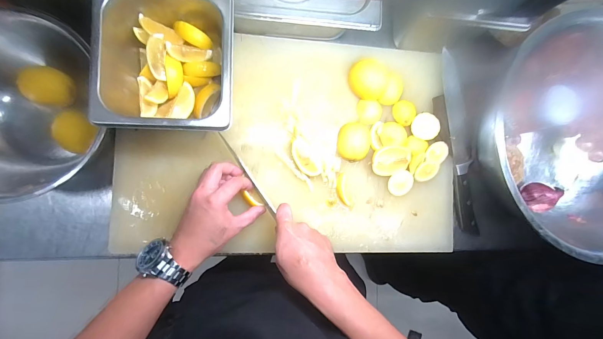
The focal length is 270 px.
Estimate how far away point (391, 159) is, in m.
0.431
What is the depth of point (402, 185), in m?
0.454
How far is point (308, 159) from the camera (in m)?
0.428
